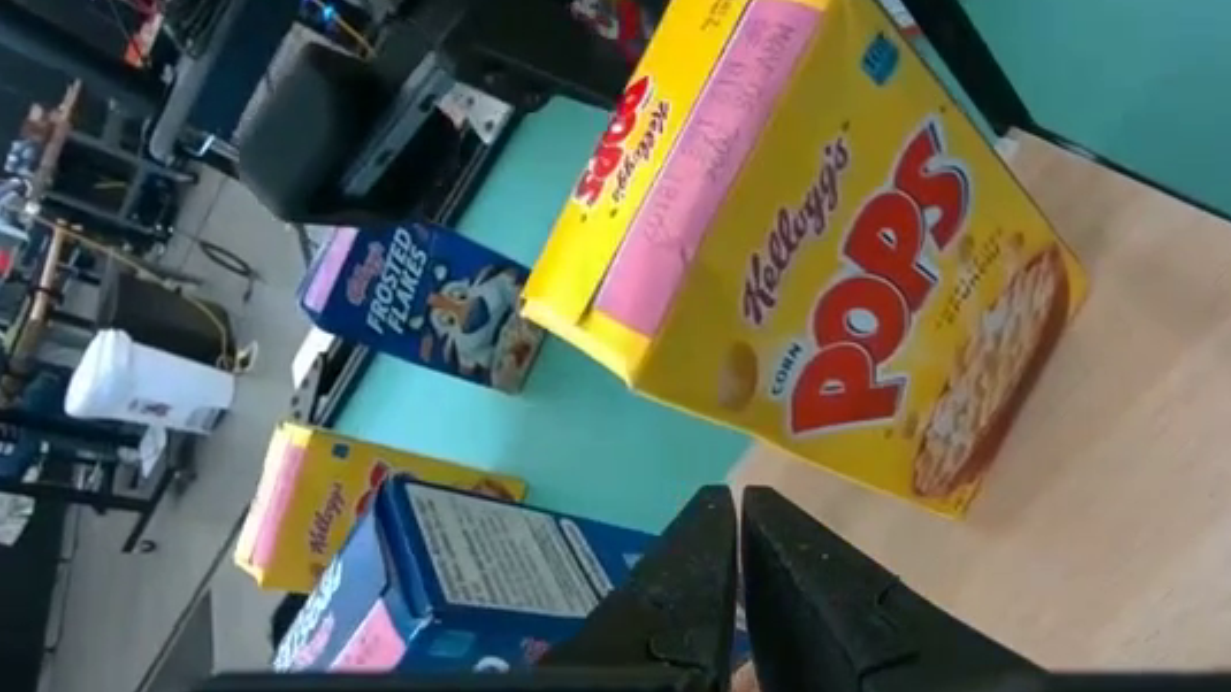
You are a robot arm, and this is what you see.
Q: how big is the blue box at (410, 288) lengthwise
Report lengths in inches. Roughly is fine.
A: 5in.
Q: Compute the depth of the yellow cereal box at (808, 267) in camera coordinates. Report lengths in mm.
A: 125mm.
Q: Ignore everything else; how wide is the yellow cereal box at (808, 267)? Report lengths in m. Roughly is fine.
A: 0.07m.
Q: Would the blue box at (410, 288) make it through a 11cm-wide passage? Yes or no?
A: Yes.
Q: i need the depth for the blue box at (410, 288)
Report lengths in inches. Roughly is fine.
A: 15in.
